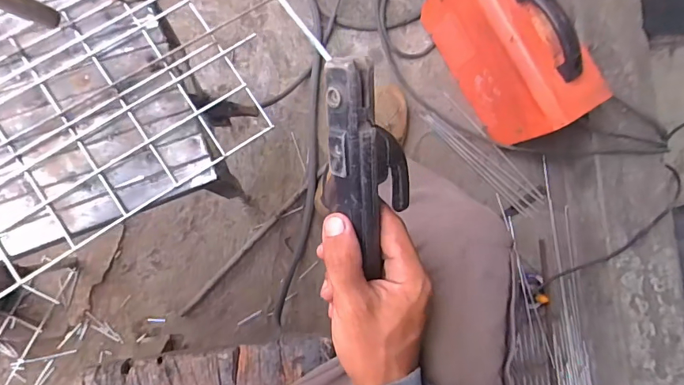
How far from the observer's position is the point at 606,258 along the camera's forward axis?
32.62 inches

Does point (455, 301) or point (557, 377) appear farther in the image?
point (557, 377)

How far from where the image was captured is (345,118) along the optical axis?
26.8 centimetres

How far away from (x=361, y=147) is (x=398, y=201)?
7.9 centimetres

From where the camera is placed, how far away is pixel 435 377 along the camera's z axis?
1.127 ft

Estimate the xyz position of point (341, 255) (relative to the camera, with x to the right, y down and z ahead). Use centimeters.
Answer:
(0.0, 4.1, 28.8)

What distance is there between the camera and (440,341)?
1.145 ft

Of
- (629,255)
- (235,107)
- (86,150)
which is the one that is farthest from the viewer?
(629,255)

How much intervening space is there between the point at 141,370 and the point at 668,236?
904mm

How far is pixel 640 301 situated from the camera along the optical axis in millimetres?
811

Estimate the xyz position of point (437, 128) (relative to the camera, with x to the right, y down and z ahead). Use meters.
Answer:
(0.195, -0.131, 0.885)

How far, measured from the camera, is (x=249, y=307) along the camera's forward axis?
82.9 centimetres

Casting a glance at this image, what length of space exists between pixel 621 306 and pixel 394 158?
72.5 cm

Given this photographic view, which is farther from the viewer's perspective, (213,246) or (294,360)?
(213,246)

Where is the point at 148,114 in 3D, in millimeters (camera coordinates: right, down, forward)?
(-196, -80, 442)

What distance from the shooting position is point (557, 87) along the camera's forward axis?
2.369ft

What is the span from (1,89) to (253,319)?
539mm

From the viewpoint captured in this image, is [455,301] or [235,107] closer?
[455,301]

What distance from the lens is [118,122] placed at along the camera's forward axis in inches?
17.20

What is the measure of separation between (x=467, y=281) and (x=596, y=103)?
516mm

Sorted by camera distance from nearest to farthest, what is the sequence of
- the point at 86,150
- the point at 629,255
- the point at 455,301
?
the point at 455,301
the point at 86,150
the point at 629,255

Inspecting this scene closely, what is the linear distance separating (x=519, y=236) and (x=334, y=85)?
758mm

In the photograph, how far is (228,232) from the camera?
2.723 feet
